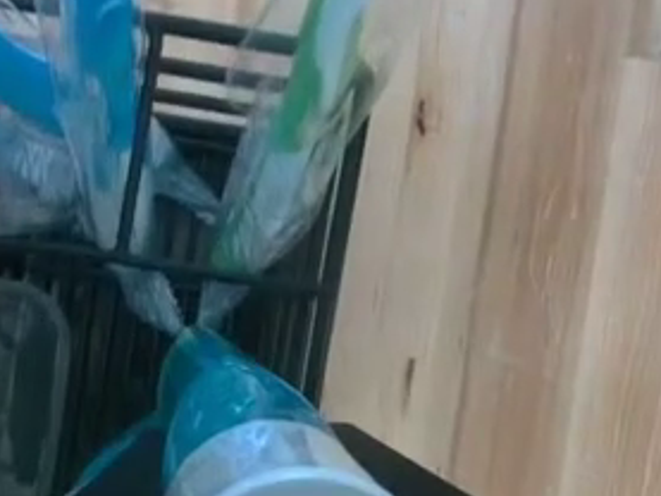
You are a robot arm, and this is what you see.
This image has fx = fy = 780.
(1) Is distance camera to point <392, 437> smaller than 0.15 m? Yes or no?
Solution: No
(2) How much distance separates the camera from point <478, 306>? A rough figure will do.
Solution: ~0.24 m
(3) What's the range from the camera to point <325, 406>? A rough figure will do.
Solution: ~0.22 m
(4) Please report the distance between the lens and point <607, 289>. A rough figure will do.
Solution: ~0.24 m
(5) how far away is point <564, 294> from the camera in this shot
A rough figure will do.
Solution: ~0.24 m
